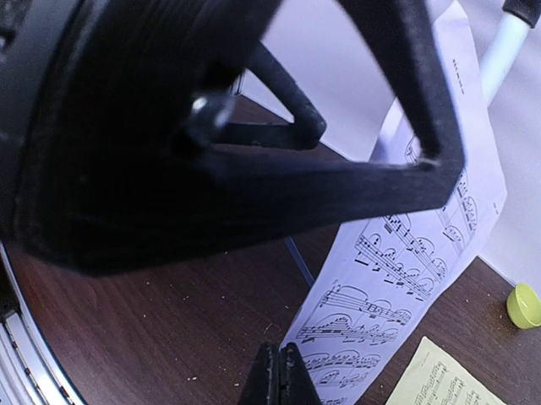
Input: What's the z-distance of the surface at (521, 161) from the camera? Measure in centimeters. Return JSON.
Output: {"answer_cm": 44.5}
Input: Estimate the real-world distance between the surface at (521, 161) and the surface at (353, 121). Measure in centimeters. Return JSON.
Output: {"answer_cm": 41.2}
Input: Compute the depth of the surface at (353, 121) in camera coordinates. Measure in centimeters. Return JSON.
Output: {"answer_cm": 66.8}
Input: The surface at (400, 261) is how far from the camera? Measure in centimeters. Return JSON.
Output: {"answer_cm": 11.2}
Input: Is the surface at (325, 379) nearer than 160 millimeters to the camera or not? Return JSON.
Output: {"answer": true}
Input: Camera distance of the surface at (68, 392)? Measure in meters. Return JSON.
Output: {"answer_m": 0.219}
